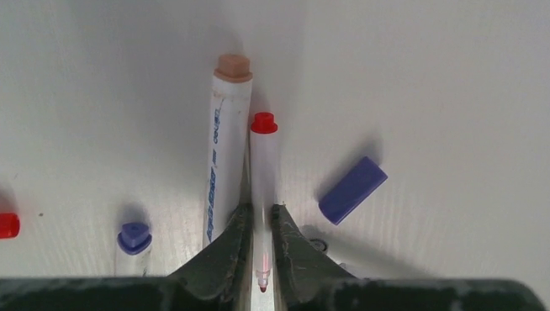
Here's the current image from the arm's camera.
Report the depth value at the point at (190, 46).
Around 4.5 inches.
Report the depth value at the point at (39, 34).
Around 4.1 inches.
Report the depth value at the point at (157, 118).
Around 4.8 inches.
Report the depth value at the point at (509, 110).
Around 6.2 inches.
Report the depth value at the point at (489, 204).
Around 7.1 inches.
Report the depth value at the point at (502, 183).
Around 7.0 inches.
